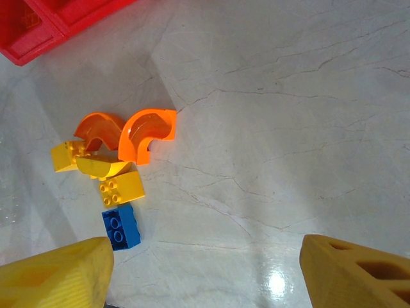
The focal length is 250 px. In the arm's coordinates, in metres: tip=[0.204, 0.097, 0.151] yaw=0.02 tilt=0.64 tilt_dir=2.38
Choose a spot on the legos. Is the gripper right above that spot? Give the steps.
Legos: pixel (121, 186)
Spot straight below the gripper: (282, 190)
Offset right in the picture ≈ -0.176 m
Offset up in the picture ≈ -0.005 m
Picture right, in the arm's axes = (cos(yaw), sin(yaw)) = (cos(0.02), sin(0.02)) = (1.000, 0.020)
Picture up, in the arm's axes = (-sin(yaw), cos(yaw)) = (-0.020, 1.000)
Move = offset right · picture right + offset up · picture up = -0.176 · (1.000, 0.020) + (-0.005) · (-0.020, 1.000) = (-0.176, -0.009) m
Target = tip + move = (0.204, 0.097) + (-0.176, -0.009) = (0.028, 0.088) m
Length of the move = √((-0.176)² + (-0.009)²) = 0.176 m
Lined up (within 0.02 m)? 0.176 ≥ 0.02, so no
